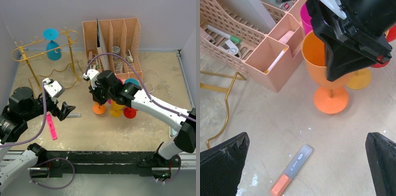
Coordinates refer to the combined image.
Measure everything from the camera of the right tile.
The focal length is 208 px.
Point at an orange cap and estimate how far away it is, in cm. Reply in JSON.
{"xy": [280, 186], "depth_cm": 40.2}
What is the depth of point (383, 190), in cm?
11.7
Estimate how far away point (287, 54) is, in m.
0.46
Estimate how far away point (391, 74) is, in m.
0.51
